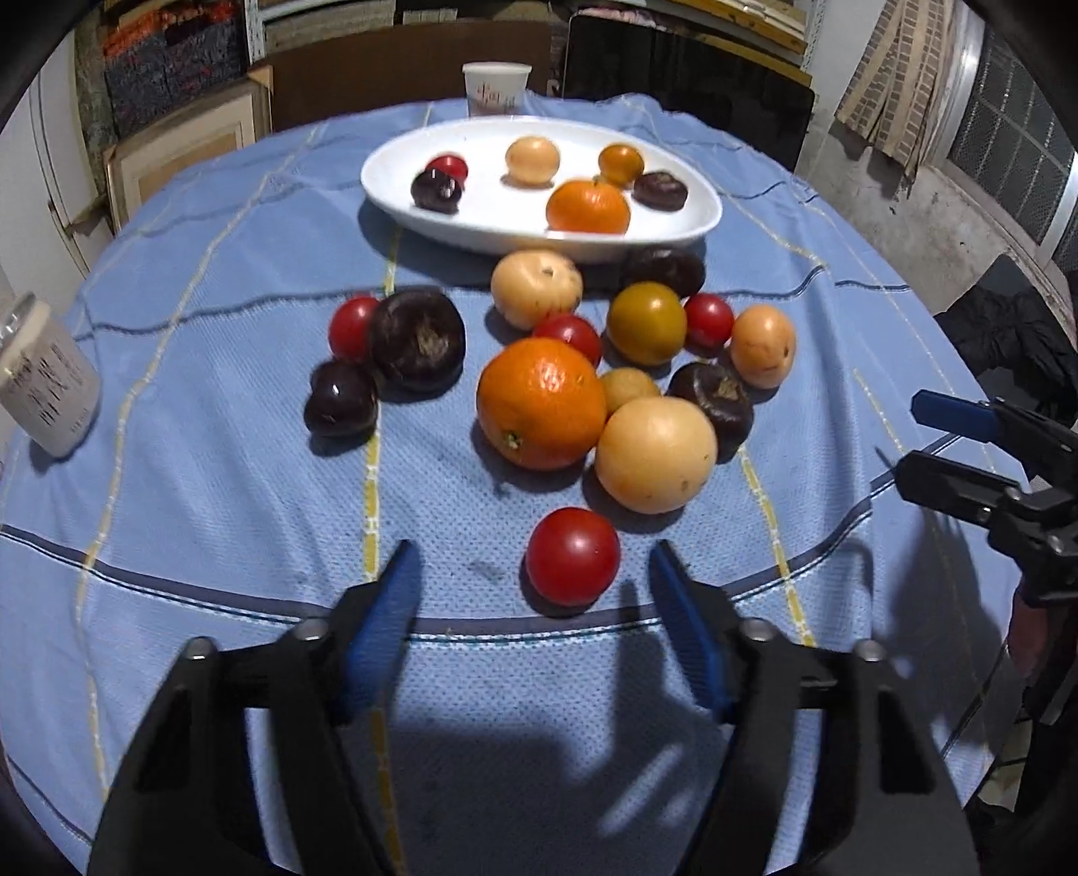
What's the depth to the orange at (540, 403)? Answer: about 12.7 cm
Tell me how wide the orange at (540, 403) is. Answer: about 4.2 cm
Using depth, how far is the orange at (540, 403) from the dark fruit at (713, 387)? Answer: about 7.8 cm
Give me the range from the camera to the dark fruit at (713, 387). Answer: about 15.7 cm
